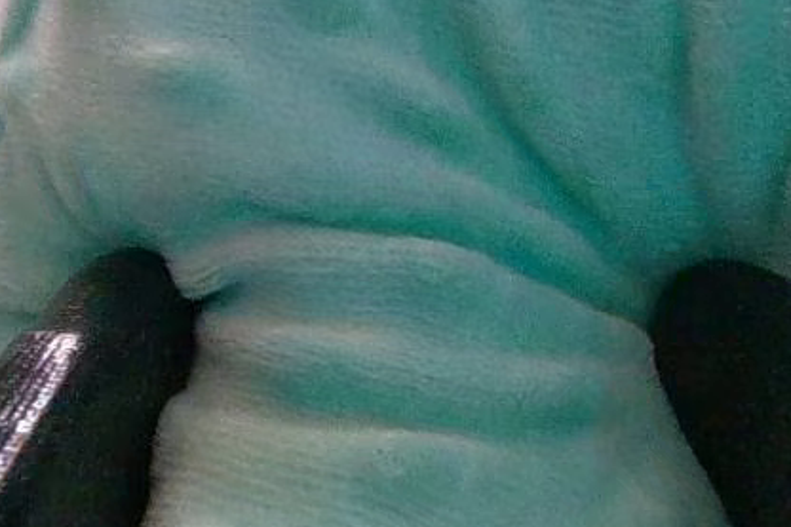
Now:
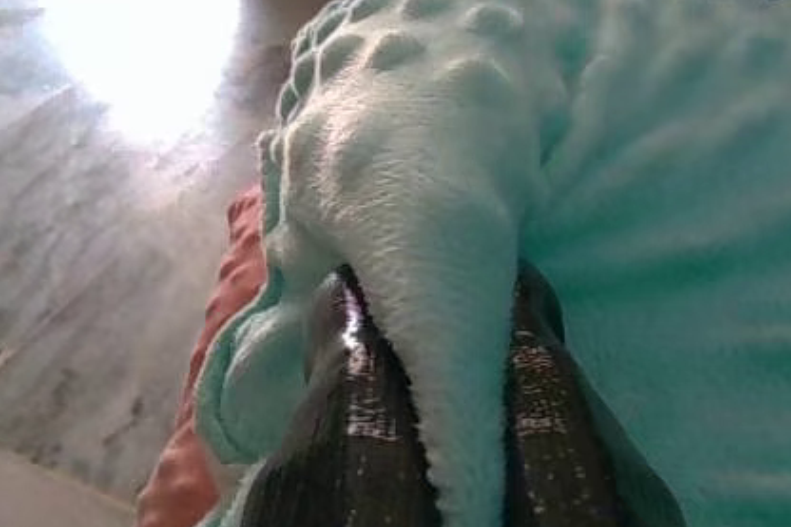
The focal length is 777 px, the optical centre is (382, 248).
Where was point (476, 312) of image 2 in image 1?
moved
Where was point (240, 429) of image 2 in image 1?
moved
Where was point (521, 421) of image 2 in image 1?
on the gripper
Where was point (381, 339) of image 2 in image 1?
on the gripper
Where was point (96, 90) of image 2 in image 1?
out of view
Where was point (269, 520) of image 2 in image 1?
on the gripper
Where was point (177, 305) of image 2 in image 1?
hidden
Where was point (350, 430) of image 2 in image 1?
on the gripper
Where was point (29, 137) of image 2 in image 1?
out of view
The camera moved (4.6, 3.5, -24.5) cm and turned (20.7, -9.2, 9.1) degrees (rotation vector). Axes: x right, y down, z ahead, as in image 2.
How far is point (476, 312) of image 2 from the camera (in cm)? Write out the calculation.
In image 1: it moved, so can't triangulate
Depth by eye ≈ 7.2 cm
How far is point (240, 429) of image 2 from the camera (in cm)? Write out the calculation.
In image 1: it moved, so can't triangulate
Depth by eye ≈ 12.0 cm
